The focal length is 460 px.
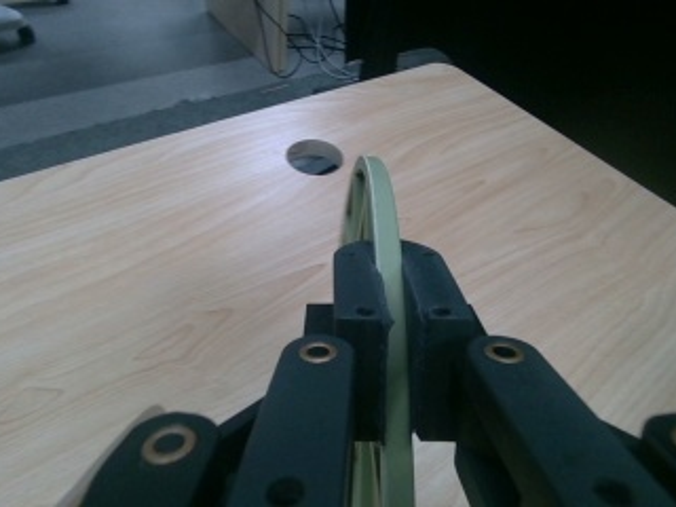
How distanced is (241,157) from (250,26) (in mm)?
1467

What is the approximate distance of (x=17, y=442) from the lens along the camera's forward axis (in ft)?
0.728

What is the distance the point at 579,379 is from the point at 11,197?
0.405 m

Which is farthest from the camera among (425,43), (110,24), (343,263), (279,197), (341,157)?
(110,24)

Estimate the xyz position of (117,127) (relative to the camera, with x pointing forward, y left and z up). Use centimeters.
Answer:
(131.8, 63.8, 36.4)

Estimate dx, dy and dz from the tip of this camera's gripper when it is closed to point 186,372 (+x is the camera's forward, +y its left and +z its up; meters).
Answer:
(0.142, 0.094, -0.059)

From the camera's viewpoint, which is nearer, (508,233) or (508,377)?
(508,377)

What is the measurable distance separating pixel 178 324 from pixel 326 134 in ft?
0.750

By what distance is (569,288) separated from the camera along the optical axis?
33.3 centimetres

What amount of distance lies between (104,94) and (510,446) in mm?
1645

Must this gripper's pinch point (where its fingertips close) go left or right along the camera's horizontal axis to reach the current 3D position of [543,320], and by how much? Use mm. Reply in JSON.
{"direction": "right", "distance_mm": 131}

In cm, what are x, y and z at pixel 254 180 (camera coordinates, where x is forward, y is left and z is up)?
(36.9, 6.7, 5.9)

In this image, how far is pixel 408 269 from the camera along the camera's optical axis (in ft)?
0.313

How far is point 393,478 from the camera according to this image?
7.8cm

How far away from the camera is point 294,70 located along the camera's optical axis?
1.650m

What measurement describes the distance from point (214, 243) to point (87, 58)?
1588mm

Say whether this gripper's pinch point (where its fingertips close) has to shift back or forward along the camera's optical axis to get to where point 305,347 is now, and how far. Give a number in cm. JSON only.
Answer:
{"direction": "back", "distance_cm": 4.0}

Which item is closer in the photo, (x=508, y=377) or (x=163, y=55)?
(x=508, y=377)

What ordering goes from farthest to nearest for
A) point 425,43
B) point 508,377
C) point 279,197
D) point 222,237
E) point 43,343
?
point 425,43 > point 279,197 > point 222,237 > point 43,343 > point 508,377

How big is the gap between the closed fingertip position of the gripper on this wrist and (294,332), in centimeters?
17.7

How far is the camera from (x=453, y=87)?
50.8 cm

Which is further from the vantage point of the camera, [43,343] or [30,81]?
[30,81]

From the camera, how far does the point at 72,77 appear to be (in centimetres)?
146.0

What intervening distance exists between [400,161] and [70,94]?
139.0 centimetres

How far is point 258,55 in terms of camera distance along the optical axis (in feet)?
5.472

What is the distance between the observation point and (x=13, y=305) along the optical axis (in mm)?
270

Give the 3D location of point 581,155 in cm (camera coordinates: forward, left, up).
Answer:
(45.0, -24.0, 9.7)
